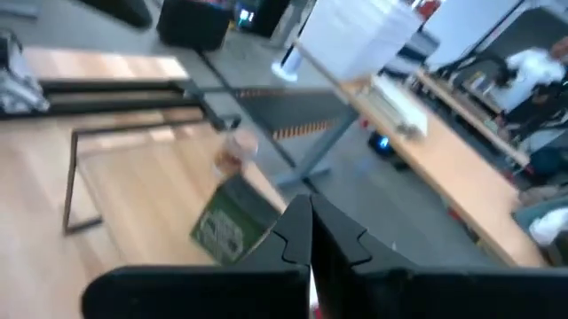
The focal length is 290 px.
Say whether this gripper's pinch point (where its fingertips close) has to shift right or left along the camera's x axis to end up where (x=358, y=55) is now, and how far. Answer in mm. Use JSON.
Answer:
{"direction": "right", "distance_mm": 255}

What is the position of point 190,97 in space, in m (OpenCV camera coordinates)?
(-0.207, -0.134, 0.643)

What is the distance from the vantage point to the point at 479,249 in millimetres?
2603

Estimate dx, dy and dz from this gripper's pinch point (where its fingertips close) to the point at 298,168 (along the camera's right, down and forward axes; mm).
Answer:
(90, 57, 1715)

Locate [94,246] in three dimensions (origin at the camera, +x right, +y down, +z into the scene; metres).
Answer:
(-0.245, 0.117, 0.370)

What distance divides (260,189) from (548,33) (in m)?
3.45

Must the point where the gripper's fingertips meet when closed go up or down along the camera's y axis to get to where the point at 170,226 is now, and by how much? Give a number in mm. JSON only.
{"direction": "down", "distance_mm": 50}

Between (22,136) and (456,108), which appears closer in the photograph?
(22,136)

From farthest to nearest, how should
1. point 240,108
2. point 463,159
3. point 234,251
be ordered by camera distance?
point 240,108 → point 463,159 → point 234,251

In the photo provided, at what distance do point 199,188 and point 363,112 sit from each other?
2.883 ft

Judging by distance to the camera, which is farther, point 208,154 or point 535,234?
point 535,234

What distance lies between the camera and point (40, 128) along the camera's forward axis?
0.44 meters

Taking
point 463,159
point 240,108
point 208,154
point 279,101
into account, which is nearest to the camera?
point 208,154

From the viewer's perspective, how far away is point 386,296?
0.04 metres

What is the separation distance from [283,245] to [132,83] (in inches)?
25.17

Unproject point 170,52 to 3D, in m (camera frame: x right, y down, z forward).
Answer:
(-0.846, -0.789, 2.164)

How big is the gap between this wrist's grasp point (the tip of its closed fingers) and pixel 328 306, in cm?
3.9

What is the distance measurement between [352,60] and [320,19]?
0.20 m

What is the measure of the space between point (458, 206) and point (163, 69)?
3.275 feet

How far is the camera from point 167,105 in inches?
23.59

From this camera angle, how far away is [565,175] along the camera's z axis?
274.5 centimetres

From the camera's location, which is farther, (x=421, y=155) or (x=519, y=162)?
(x=519, y=162)

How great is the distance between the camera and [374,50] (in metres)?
1.05

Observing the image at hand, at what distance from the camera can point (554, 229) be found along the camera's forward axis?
1.00 metres

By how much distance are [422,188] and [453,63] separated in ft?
4.52

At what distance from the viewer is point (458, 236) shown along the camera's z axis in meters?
2.57

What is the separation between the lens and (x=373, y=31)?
953 mm
